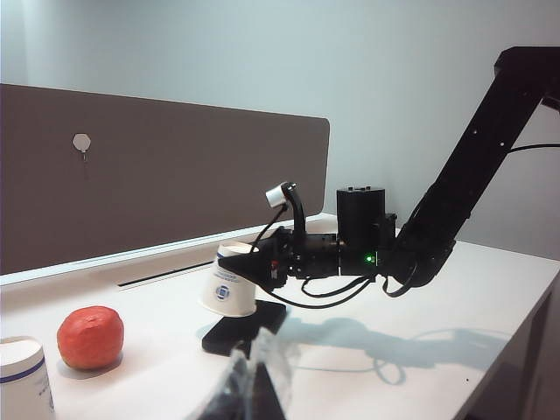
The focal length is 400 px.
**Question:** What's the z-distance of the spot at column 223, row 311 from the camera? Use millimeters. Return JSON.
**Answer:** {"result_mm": 530}

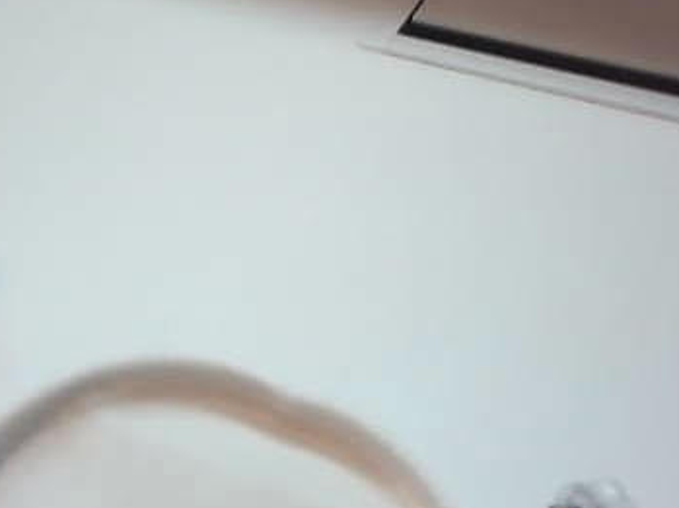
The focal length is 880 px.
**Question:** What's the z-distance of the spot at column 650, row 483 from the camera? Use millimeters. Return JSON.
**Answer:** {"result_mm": 206}

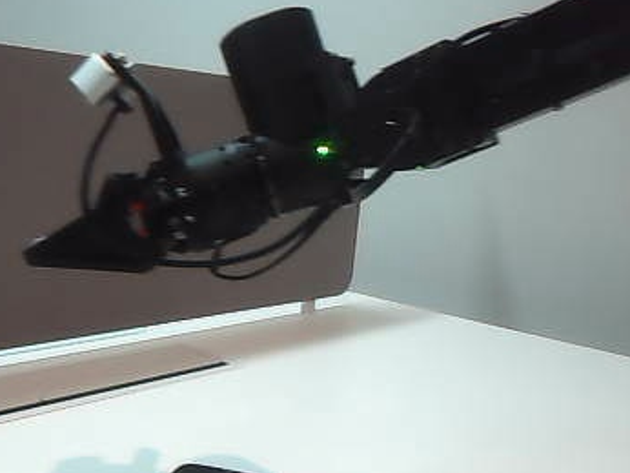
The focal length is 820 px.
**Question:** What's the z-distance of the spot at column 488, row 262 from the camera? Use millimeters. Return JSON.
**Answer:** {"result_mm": 1494}

